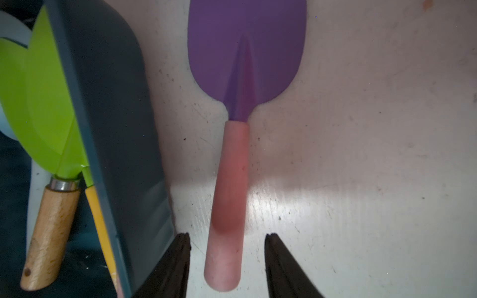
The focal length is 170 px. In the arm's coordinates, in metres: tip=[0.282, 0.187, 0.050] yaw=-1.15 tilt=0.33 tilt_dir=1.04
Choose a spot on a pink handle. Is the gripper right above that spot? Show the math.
Pink handle: at (232, 184)
Going straight down, the gripper lands at: (235, 229)
Gap right in the picture ≈ -0.003 m
Gap up in the picture ≈ 0.027 m
Picture right, in the arm's axes = (cos(yaw), sin(yaw)) = (cos(-1.15), sin(-1.15)) = (0.408, -0.913)
Picture up, in the arm's axes = (-sin(yaw), cos(yaw)) = (0.913, 0.408)
Move = gap right × picture right + gap up × picture up = -0.003 × (0.408, -0.913) + 0.027 × (0.913, 0.408) = (0.023, 0.014) m
Target = tip + move = (0.282, 0.187) + (0.023, 0.014) = (0.305, 0.201) m
Distance to move = √(0.023² + 0.014²) = 0.027 m
Lined up (within 0.02 m)? 0.027 ≥ 0.02, so no
